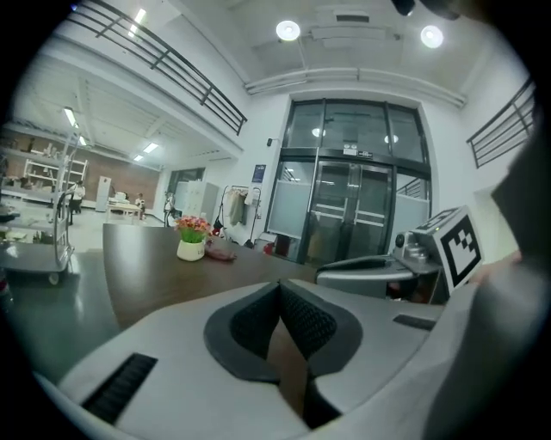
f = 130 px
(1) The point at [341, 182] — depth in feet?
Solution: I'd say 8.4 feet.
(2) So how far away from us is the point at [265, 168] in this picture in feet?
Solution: Looks like 9.6 feet.
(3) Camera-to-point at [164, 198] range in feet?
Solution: Somewhere near 16.2 feet.
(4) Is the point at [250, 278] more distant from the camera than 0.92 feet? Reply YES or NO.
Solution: YES
